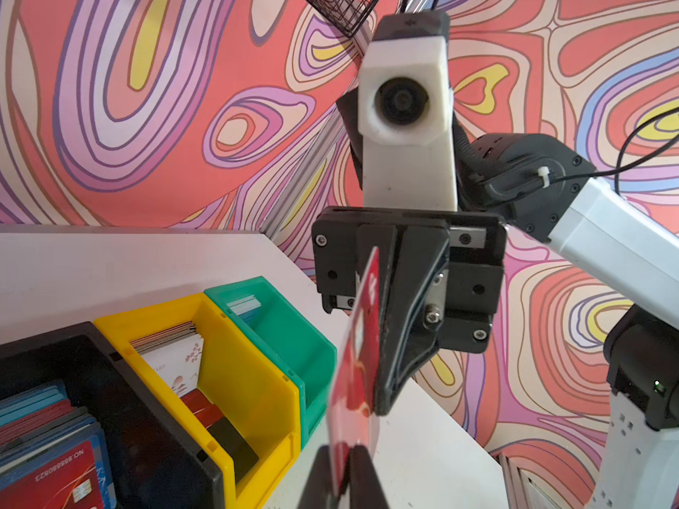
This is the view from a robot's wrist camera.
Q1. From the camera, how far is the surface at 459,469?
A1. About 57.6 cm

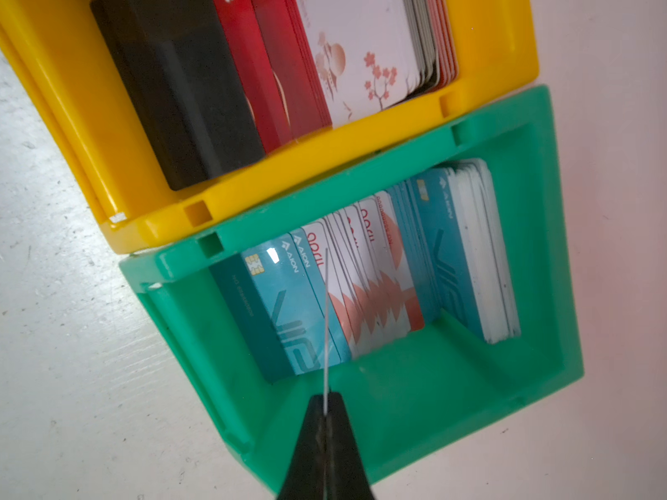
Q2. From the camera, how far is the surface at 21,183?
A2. About 14.5 cm

